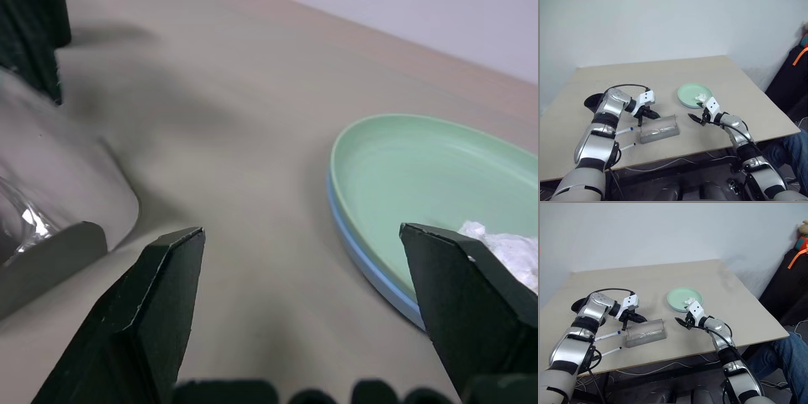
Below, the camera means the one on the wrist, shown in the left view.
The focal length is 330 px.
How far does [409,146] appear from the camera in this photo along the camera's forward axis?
0.257 meters

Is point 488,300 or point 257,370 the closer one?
point 488,300

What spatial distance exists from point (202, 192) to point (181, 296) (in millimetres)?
131

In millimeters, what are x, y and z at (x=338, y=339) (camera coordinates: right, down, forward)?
(34, 64, 151)

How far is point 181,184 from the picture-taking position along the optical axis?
20.8 centimetres

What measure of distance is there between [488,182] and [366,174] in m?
0.107

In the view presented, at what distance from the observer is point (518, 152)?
24.8 cm

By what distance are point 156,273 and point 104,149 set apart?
18.0 cm

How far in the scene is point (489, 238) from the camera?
20.6 centimetres

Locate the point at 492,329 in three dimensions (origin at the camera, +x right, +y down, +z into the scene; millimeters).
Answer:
(45, 25, 64)

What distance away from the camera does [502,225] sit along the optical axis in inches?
9.05

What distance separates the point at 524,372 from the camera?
0.194 feet

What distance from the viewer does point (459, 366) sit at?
7.3cm

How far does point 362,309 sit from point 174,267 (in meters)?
0.119

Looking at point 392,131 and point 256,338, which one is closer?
point 256,338

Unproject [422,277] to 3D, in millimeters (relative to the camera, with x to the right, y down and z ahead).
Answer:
(44, 21, 90)

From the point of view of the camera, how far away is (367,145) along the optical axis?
239 millimetres

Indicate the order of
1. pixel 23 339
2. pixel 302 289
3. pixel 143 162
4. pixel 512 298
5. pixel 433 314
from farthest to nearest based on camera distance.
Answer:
pixel 143 162, pixel 302 289, pixel 23 339, pixel 433 314, pixel 512 298

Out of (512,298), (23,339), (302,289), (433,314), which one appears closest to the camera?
(512,298)

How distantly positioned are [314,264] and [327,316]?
31 mm

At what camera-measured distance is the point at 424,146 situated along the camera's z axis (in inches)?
10.28

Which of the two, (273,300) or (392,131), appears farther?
(392,131)

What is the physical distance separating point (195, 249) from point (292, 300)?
8.3 centimetres
